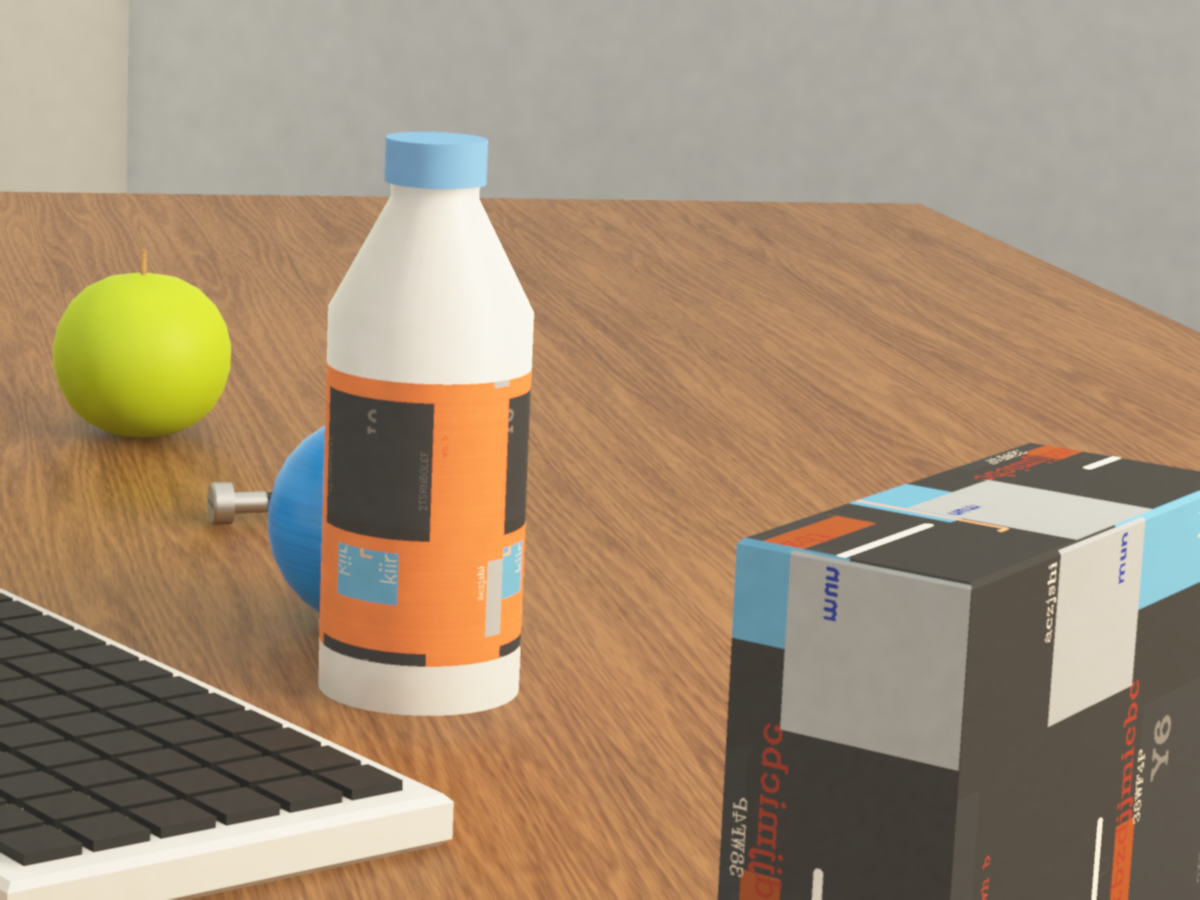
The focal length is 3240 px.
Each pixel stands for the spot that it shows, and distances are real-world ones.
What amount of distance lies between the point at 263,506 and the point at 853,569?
29.93 inches

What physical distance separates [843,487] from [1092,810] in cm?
81.5

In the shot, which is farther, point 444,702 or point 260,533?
point 260,533

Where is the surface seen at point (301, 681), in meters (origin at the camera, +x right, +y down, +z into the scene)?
(-0.091, 0.071, 0.987)

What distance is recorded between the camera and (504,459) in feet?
3.13

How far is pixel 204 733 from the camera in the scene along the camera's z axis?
875mm

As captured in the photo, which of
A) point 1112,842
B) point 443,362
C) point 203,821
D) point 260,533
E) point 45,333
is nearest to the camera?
point 1112,842

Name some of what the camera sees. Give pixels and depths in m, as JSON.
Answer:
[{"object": "bolt", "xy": [233, 502], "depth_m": 1.171}]

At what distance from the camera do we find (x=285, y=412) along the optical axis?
1377mm

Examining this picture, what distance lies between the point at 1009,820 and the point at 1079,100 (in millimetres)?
3243

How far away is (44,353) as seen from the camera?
1.48 m

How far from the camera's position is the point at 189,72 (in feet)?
14.64

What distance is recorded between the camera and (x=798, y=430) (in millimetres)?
1388

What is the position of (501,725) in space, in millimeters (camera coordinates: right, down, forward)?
(-29, 81, 952)

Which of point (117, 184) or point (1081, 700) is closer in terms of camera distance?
point (1081, 700)

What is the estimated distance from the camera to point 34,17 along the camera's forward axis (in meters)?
4.38

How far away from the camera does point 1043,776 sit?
45.3 cm

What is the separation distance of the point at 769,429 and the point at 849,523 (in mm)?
933
